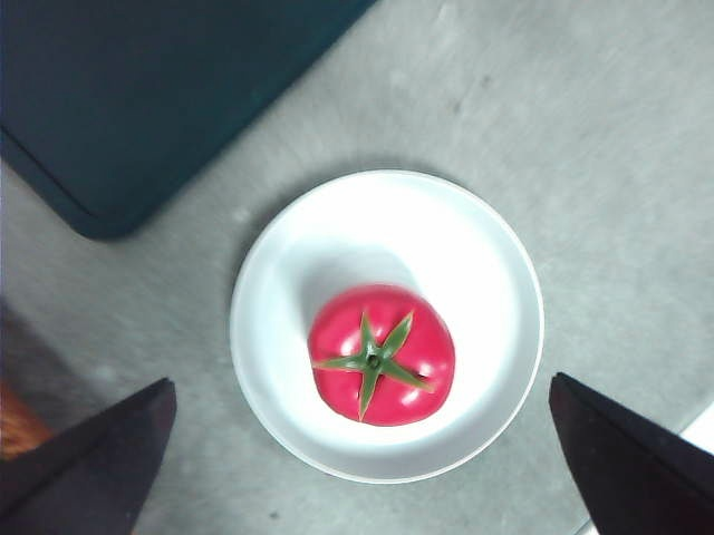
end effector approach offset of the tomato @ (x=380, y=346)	117 mm
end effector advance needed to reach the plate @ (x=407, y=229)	190 mm
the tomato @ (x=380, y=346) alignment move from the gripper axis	right 7 mm and down 53 mm
